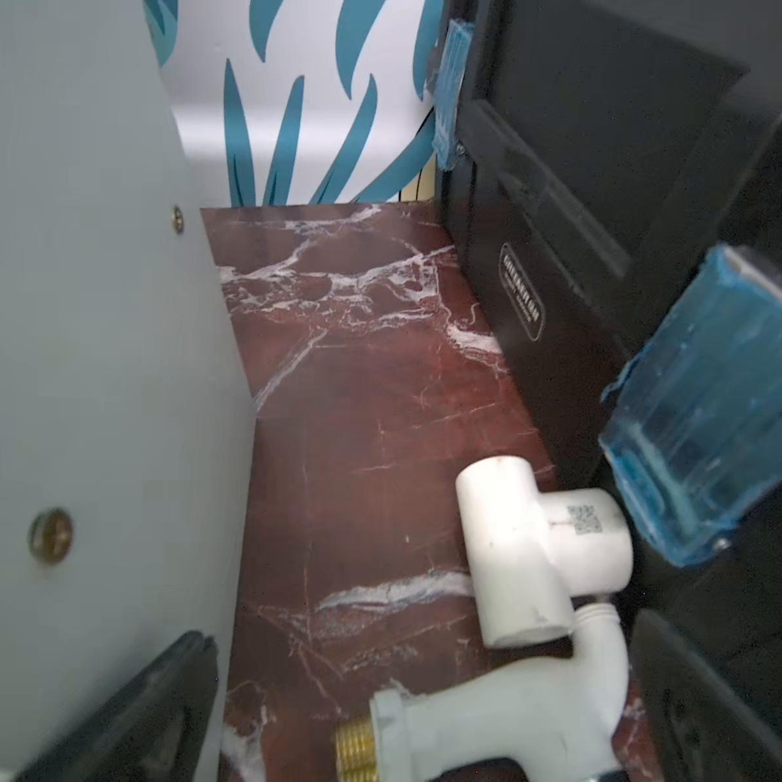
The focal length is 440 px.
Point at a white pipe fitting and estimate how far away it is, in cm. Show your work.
Location: (535, 712)
Opposite edges: (378, 692), (626, 692)
Apparent size = 626 − 378 = 248 px
Physical size ≈ 8.5 cm
Depth = focal length × physical size / apparent size = 440 × 8.5 / 248 = 15.1 cm
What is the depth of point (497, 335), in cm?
28.1
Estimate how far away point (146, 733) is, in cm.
7.2
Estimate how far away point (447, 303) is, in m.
0.314
